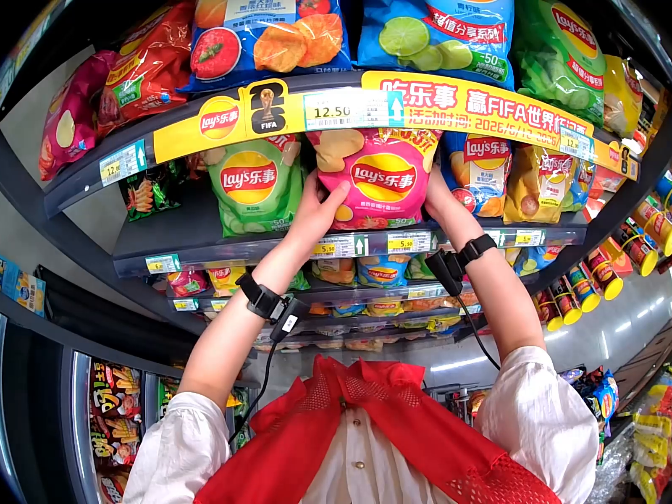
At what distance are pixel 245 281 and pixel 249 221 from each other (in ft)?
0.341

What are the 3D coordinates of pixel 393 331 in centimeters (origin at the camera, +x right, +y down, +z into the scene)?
(25.6, 35.0, 109.6)

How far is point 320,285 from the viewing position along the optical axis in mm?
641

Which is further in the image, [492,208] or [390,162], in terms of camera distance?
[492,208]

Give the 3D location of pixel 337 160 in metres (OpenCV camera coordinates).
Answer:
(0.002, -0.106, 0.286)

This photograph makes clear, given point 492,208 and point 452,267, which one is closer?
point 452,267

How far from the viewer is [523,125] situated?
0.214 meters

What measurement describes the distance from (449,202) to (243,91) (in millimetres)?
302

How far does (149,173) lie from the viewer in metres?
0.425

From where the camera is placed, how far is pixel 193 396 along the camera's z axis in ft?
0.744

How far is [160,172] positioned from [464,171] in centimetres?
58.3

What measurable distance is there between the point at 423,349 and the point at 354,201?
51.26 inches

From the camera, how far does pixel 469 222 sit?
13.11 inches

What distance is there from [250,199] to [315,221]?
10.3 centimetres

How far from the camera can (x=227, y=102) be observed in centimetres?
21.2

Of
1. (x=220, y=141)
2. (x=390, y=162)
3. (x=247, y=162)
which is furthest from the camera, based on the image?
(x=247, y=162)

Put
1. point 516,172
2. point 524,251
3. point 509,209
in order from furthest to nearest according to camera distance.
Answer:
1. point 524,251
2. point 509,209
3. point 516,172

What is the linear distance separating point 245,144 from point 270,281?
18.0cm

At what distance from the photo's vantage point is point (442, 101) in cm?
21.2

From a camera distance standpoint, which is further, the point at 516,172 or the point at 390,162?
the point at 516,172

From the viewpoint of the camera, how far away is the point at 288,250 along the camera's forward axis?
1.048 feet

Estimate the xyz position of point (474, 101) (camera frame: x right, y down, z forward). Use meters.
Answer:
(0.143, -0.161, 0.209)

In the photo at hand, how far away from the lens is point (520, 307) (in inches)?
9.99
